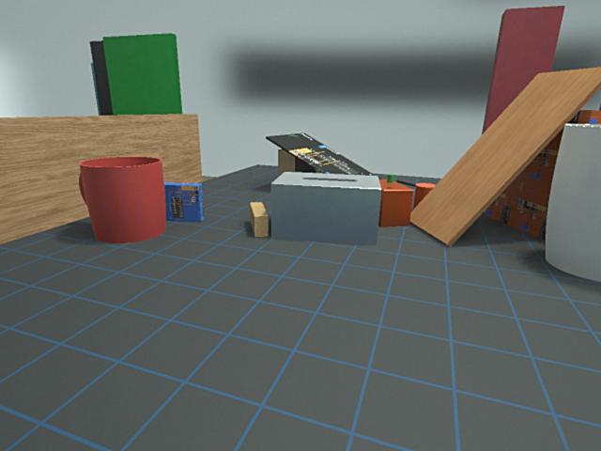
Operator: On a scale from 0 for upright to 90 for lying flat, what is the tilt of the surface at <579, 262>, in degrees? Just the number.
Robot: 11
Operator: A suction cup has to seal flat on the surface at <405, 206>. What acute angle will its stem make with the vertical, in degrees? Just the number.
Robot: 90
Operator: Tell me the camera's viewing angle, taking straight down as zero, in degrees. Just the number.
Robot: 72
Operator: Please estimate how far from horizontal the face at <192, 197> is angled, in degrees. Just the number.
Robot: 90
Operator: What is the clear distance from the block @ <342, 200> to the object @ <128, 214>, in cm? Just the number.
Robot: 13.1
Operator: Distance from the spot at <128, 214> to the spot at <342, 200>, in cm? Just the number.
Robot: 23.8
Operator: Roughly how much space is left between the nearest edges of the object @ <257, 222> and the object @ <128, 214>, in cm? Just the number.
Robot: 10.5
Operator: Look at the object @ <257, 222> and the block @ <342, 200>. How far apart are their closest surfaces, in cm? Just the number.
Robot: 0.5
